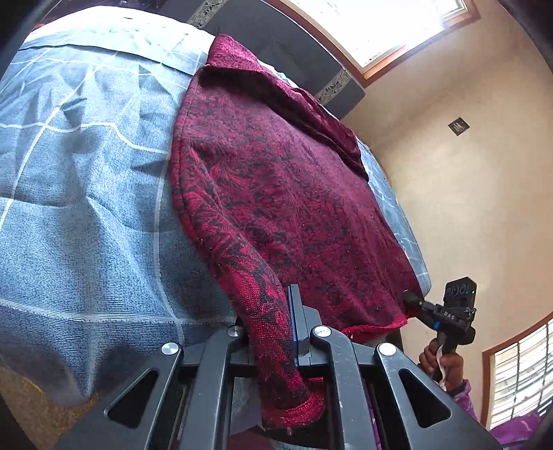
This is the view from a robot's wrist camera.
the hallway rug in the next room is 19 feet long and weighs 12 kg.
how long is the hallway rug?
the hallway rug is 19 feet long.

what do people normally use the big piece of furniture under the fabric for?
sleeping on

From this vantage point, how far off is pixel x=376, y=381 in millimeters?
58 millimetres from the camera.

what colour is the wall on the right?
beige

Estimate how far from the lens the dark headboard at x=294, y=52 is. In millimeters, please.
About 997 millimetres.

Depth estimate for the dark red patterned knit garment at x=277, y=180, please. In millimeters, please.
Estimated at 204 millimetres.

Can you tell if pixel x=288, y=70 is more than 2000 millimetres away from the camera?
no

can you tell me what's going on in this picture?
a dark red patterned cloth is spread over a bed with a blue cover, with one black gripper at the bottom and another held in a person's hand on the right.

